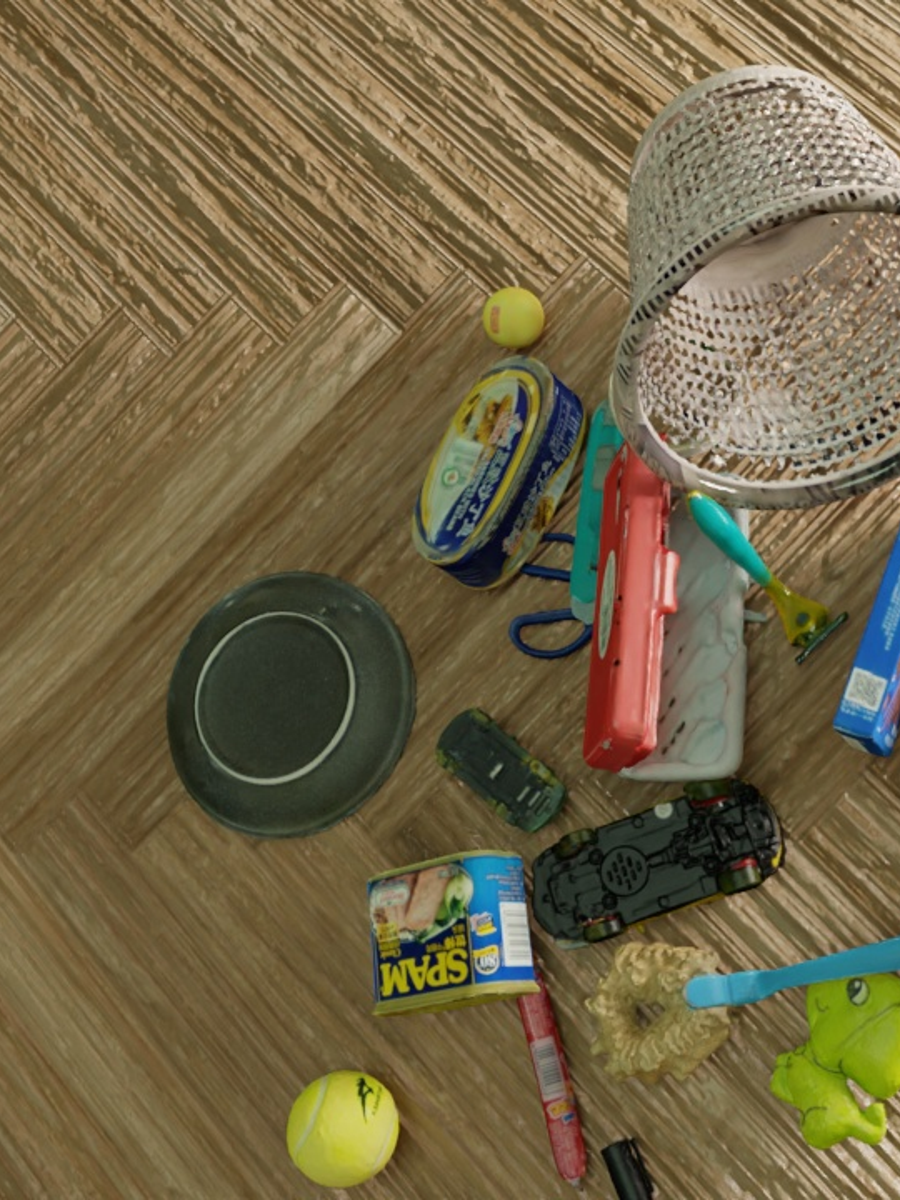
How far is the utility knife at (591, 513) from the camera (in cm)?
97.5
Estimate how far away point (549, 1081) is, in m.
0.90
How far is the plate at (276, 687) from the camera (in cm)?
100.0
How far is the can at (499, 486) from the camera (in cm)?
97.8
